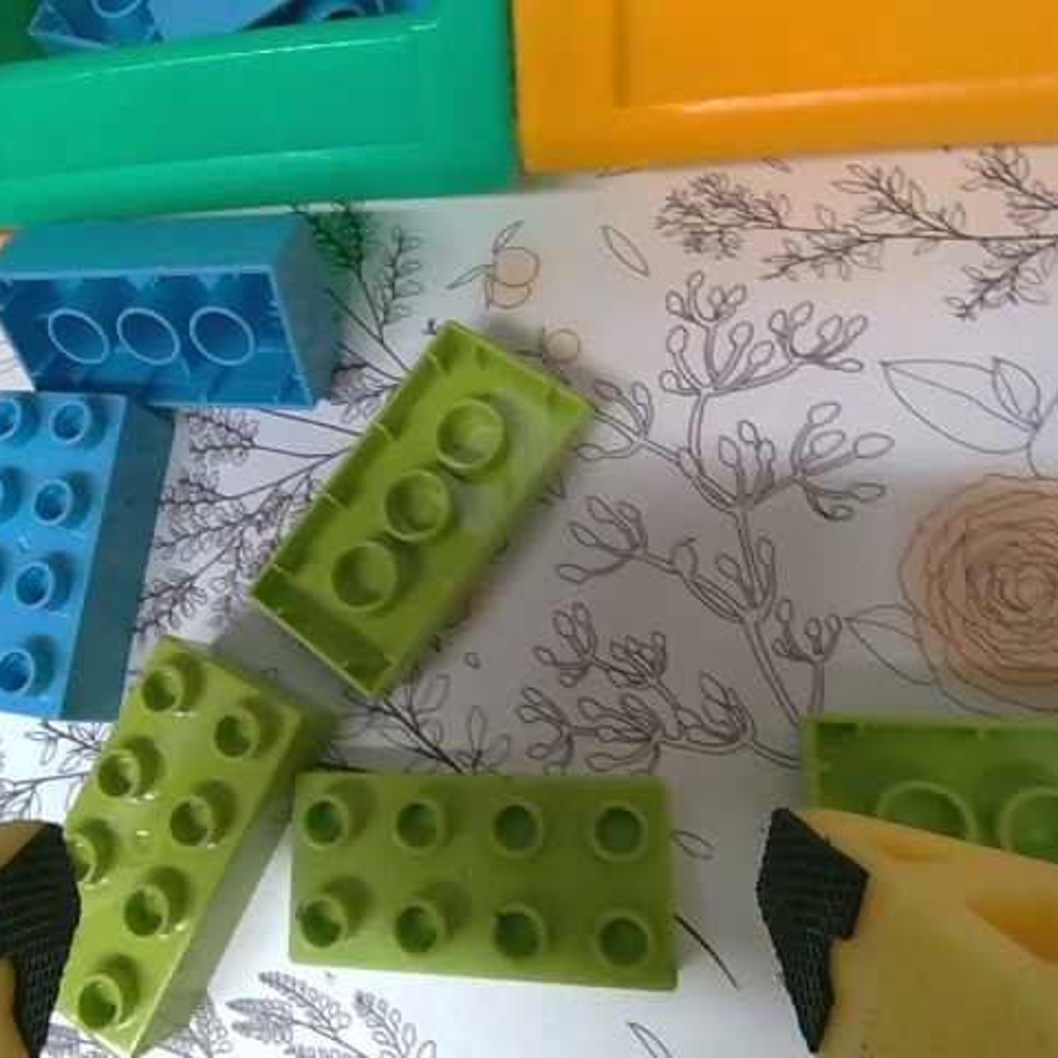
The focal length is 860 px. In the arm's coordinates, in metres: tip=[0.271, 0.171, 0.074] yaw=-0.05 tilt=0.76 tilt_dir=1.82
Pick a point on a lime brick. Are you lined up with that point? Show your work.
Lime brick: at (457, 876)
Going straight down, the gripper lands at: (497, 828)
Error right in the image ~ -0.007 m
Error up in the image ~ -0.007 m
Image right, in the arm's axes = (cos(yaw), sin(yaw)) = (cos(-0.05), sin(-0.05)) = (0.999, -0.050)
Image up, in the arm's axes = (-sin(yaw), cos(yaw)) = (0.050, 0.999)
Move = error right * image right + error up * image up = -0.007 * (0.999, -0.050) + (-0.007) * (0.050, 0.999) = (-0.007, -0.007) m
Goal = tip + move = (0.271, 0.171) + (-0.007, -0.007) = (0.264, 0.164) m
Length of the move = sqrt((-0.007)**2 + (-0.007)**2) = 0.010 m
Lined up (within 0.02 m)? 0.010 < 0.02, so yes
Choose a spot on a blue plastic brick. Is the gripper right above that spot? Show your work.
Blue plastic brick: at (45, 574)
Going straight down, the gripper lands at: (497, 828)
Error right in the image ~ -0.082 m
Error up in the image ~ 0.046 m
Image right, in the arm's axes = (cos(yaw), sin(yaw)) = (cos(-0.05), sin(-0.05)) = (0.999, -0.050)
Image up, in the arm's axes = (-sin(yaw), cos(yaw)) = (0.050, 0.999)
Move = error right * image right + error up * image up = -0.082 * (0.999, -0.050) + 0.046 * (0.050, 0.999) = (-0.080, 0.050) m
Goal = tip + move = (0.271, 0.171) + (-0.080, 0.050) = (0.191, 0.221) m
Length of the move = sqrt((-0.080)**2 + 0.050**2) = 0.094 m
Lined up (within 0.02 m)? 0.094 >= 0.02, so no
